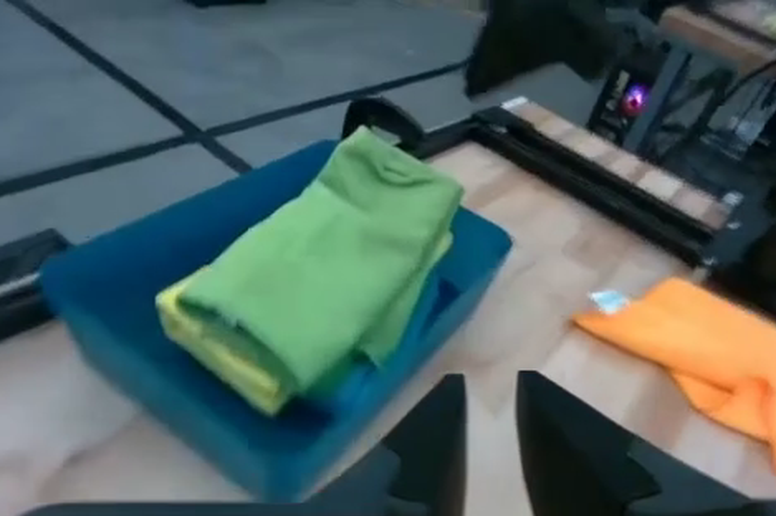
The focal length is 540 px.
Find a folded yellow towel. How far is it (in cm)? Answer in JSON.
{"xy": [217, 351], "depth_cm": 30.6}
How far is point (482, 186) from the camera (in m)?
0.592
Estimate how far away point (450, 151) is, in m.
0.633
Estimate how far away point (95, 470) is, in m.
0.280
